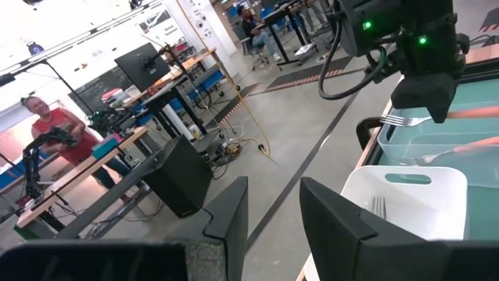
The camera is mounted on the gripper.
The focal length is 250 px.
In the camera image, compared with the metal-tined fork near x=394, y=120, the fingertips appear lower.
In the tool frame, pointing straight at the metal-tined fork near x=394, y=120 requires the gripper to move down.
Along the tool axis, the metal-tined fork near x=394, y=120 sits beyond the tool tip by 31.5 centimeters.
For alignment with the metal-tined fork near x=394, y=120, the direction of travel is right.
